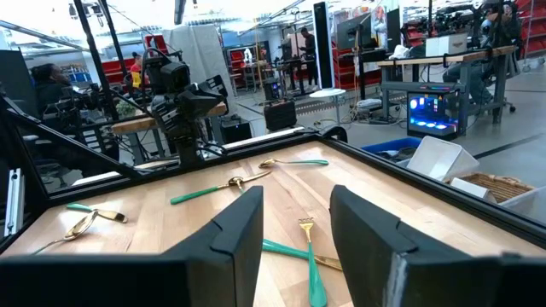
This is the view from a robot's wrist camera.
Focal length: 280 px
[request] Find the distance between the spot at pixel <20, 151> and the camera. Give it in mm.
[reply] 615 mm
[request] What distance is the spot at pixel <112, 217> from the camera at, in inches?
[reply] 21 in
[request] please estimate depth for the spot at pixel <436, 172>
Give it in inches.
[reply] 73 in
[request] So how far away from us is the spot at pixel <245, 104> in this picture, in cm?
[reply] 553 cm
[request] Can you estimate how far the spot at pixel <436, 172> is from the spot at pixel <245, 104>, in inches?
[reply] 164 in
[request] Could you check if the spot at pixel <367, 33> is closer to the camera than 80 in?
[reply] No
